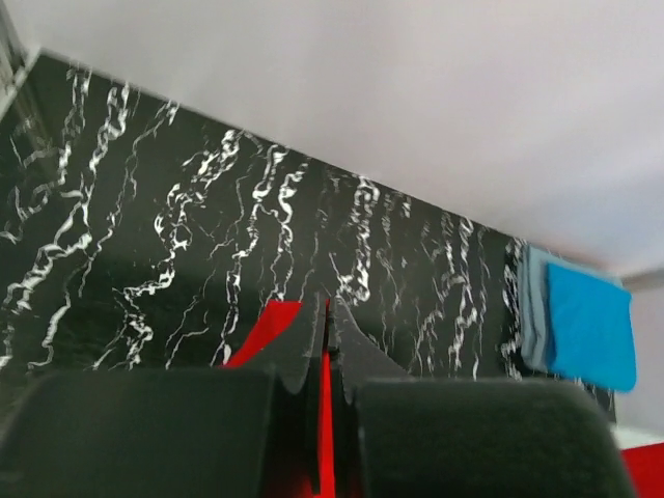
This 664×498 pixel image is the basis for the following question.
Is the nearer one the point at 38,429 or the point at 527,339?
the point at 38,429

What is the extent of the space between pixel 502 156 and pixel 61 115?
61.3 cm

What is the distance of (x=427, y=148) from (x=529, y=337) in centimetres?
38.7

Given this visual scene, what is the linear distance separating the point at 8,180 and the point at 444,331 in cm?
64.5

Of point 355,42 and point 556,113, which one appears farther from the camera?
point 556,113

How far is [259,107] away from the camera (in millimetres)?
581

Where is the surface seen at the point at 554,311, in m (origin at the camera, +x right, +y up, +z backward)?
(0.390, -0.104, -0.708)

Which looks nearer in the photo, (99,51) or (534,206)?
(99,51)

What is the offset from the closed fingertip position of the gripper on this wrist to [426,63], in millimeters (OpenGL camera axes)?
(110, 237, -314)

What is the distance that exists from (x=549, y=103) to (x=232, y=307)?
47.7 centimetres

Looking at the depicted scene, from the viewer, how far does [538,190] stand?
0.655 meters

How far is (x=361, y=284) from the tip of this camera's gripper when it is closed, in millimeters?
490

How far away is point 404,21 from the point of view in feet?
1.375

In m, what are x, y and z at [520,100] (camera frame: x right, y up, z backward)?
(0.228, 0.187, -0.490)

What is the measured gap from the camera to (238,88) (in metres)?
0.552

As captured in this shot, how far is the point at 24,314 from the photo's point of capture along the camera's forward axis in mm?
447

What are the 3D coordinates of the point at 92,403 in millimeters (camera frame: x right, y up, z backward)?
(-20, -12, -32)

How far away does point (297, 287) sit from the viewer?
59.0 centimetres

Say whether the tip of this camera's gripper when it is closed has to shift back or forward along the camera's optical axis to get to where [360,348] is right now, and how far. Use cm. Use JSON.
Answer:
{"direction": "back", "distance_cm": 5.6}

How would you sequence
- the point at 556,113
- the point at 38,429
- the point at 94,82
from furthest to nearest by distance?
the point at 94,82 > the point at 556,113 > the point at 38,429

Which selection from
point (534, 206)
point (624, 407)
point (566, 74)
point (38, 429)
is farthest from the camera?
point (624, 407)

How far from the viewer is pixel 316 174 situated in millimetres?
665

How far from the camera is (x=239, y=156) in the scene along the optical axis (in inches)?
24.31

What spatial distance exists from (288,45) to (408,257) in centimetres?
37.8

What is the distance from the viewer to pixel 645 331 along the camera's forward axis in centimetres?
83.6

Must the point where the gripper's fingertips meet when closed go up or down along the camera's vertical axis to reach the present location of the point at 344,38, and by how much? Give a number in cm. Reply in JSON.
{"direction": "up", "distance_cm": 25.9}

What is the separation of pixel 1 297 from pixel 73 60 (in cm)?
33.5
